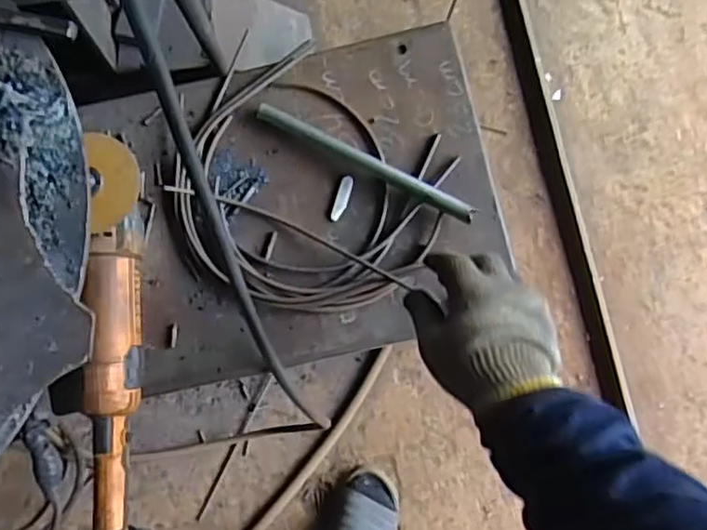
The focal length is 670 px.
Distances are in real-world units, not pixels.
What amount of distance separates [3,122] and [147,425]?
2.852 feet

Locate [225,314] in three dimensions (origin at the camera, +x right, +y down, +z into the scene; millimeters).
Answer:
(-132, 51, 682)

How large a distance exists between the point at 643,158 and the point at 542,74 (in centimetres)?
24.2

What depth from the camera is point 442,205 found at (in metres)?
0.667

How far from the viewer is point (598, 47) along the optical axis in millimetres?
1308

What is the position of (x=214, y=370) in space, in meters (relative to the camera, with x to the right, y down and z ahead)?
(-0.142, 0.108, 0.672)

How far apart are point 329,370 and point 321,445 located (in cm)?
13.2

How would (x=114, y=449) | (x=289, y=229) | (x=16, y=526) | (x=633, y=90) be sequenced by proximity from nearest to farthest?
(x=114, y=449) → (x=289, y=229) → (x=16, y=526) → (x=633, y=90)

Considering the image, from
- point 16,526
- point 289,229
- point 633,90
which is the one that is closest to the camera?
point 289,229

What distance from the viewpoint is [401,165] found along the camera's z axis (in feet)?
2.278

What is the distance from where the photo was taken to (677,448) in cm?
114.0

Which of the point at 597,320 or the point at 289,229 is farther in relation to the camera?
the point at 597,320

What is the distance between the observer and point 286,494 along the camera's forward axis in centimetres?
113.1

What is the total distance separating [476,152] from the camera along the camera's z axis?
27.12 inches

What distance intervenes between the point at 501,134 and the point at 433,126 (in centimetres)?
58.1

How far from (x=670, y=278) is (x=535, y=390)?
0.871m

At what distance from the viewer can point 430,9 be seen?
1.293 meters

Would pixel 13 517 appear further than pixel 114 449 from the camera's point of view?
Yes

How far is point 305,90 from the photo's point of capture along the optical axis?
0.714m

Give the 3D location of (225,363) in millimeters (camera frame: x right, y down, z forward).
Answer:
(-130, 100, 669)

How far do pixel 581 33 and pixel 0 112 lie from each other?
1192mm

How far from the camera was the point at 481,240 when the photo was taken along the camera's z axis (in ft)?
2.220
